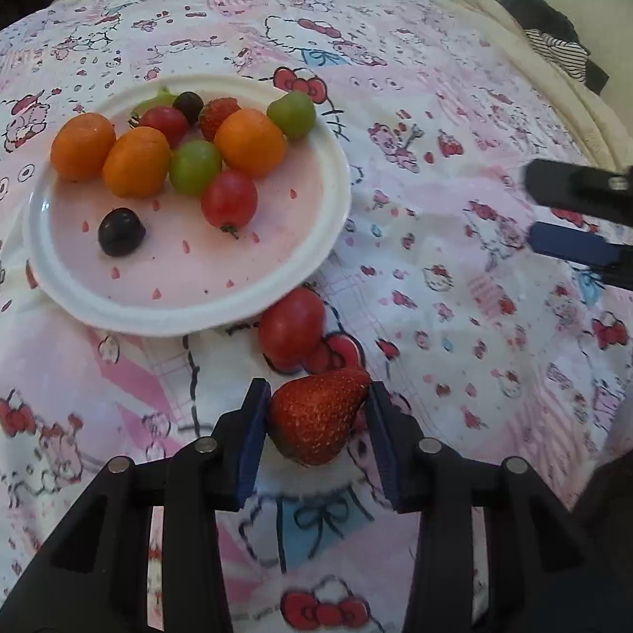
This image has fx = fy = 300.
Q: How wide must the gripper open to fit around the big red strawberry at (313, 412)?
A: roughly 3.0 cm
Q: Would you say the big red strawberry at (313, 412) or the pink cartoon-cat print cloth is farther from the camera?
A: the pink cartoon-cat print cloth
